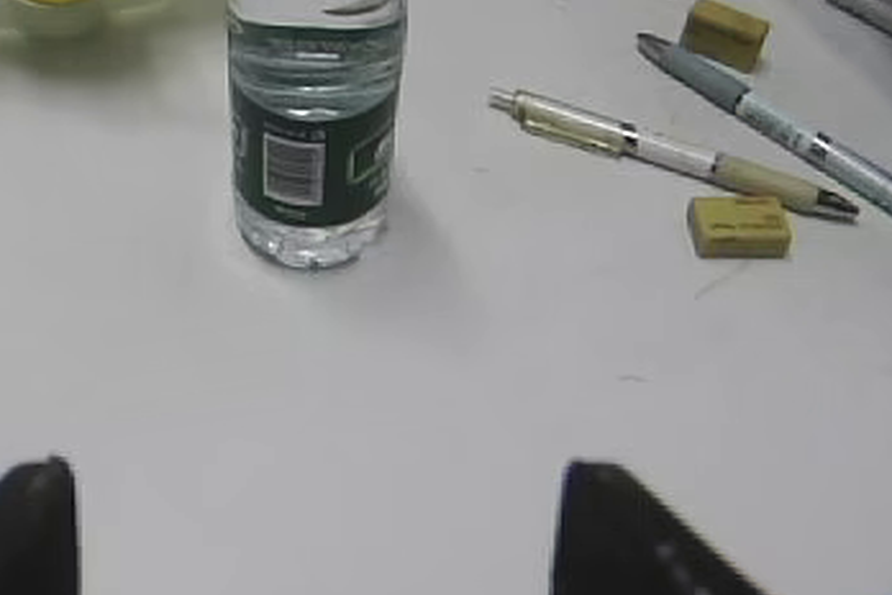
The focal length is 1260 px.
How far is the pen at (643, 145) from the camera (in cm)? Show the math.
Physical span ≈ 14.5 cm
Edge pixels: (491, 101), (858, 209)
Span in the image = √((858 − 491)² + (209 − 101)²) = 383 px
Depth = focal length × physical span ÷ span in the image = 1260 × 14.5 ÷ 383 = 47.7 cm
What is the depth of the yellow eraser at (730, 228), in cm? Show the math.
Physical span ≈ 3.6 cm
Edge pixels: (690, 228), (790, 228)
Span in the image = 790 − 690 = 100 px
Depth = focal length × physical span ÷ span in the image = 1260 × 3.6 ÷ 100 = 45.4 cm
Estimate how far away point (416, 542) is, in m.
0.391
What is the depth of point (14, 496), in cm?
10.7
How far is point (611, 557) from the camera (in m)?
0.100
